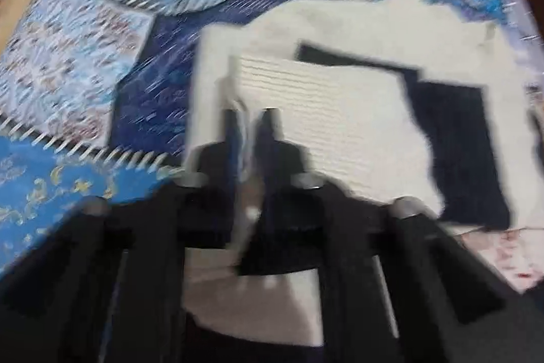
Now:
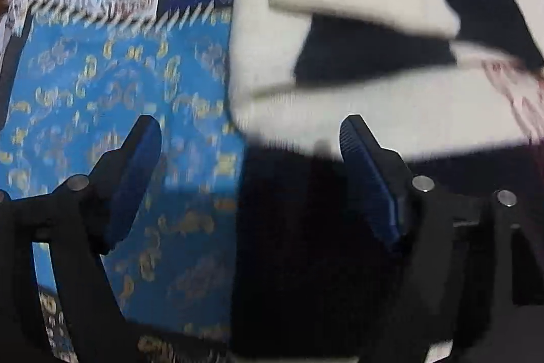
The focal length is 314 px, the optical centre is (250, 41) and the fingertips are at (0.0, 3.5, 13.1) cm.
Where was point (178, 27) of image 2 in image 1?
[126, 167]
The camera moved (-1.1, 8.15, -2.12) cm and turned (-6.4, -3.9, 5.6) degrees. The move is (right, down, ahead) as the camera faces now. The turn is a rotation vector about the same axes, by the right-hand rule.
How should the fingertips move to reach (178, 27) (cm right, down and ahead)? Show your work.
Match in image 1: (126, 167)
Lens distortion: too large to triangulate
Depth ≈ 22.3 cm
Right of the camera = (x − centre x) × depth ÷ focal length = (178 − 250) × 22.3 ÷ 314 = -5.1 cm
Down from the camera = (y − centre y) × depth ÷ focal length = (27 − 41) × 22.3 ÷ 314 = -1.0 cm
From the fingertips = (right, down, depth) − fingertips = (-5.1, -1.0, 22.3) − (0.0, 3.5, 13.1) = (-5.1, -4.5, 9.2) cm
Would closing now pinch that exact spot? no
